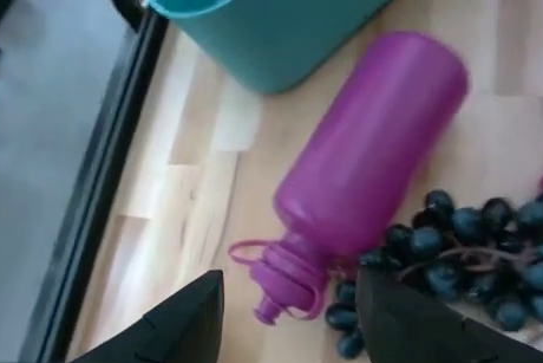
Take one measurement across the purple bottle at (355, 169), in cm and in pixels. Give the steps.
Real size ~ 19.6 cm
Opposite edges: (256, 314), (442, 45)
Apparent size = sqrt((442 - 256)**2 + (314 - 45)**2) = 327 px
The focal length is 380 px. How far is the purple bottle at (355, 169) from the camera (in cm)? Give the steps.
Distance from the camera = focal length * real size / apparent size = 380 * 19.6 / 327 = 22.8 cm
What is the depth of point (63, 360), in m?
0.34
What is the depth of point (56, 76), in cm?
209.4
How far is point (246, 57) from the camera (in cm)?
28.6
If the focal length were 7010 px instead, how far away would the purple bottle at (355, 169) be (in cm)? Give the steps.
Distance from the camera = focal length * real size / apparent size = 7010 * 19.6 / 327 = 420.2 cm
